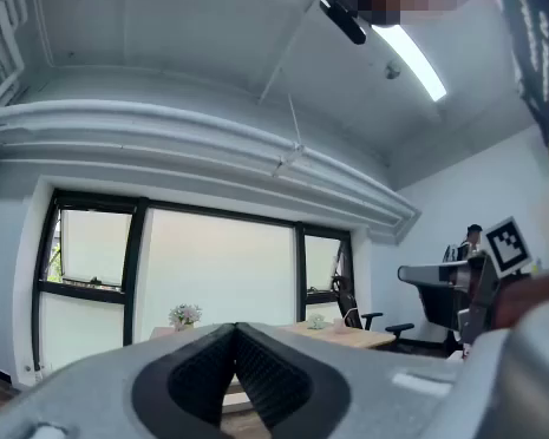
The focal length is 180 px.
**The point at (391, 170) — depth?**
125.5 inches or so.

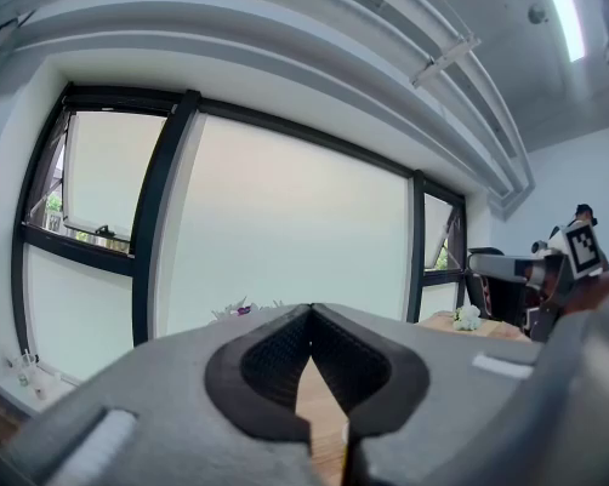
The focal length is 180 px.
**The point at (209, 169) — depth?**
32.5 inches or so.

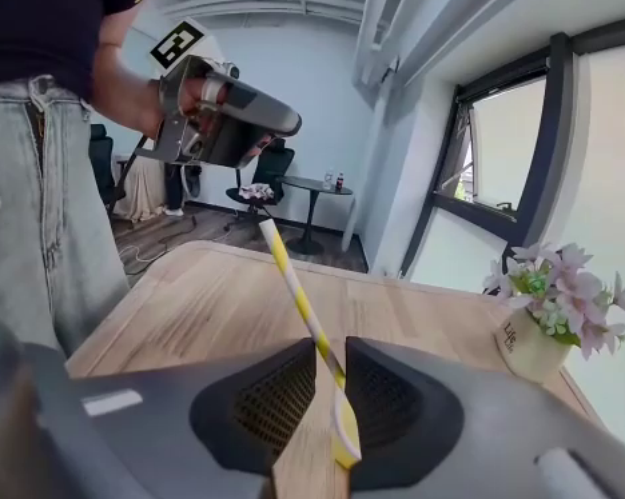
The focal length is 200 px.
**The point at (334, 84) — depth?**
77.0 inches or so.

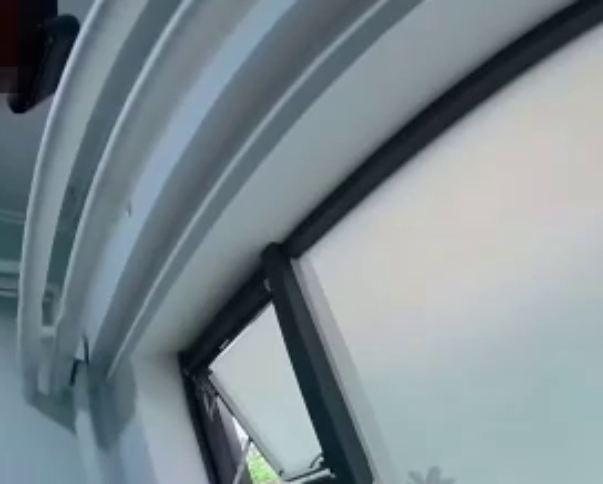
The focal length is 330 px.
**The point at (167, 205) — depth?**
52.5 inches or so.

